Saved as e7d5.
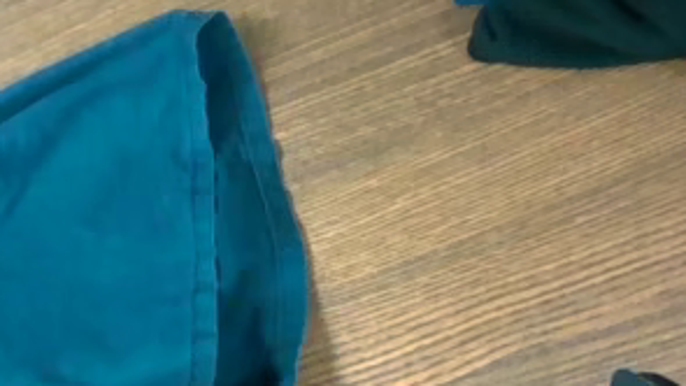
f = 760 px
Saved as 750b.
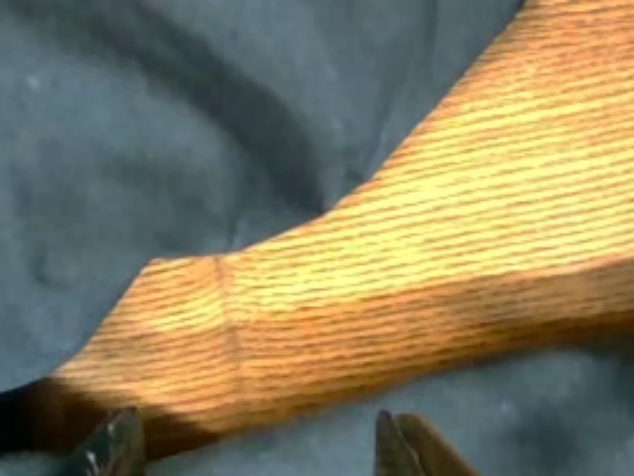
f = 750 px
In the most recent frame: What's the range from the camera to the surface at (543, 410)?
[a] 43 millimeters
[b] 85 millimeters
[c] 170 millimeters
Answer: c
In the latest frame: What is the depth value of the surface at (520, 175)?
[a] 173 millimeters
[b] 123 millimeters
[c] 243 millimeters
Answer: a
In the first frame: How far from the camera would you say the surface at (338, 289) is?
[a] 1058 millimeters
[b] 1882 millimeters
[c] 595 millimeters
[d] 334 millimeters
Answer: d
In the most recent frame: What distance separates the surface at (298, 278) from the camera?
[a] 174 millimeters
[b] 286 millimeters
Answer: a
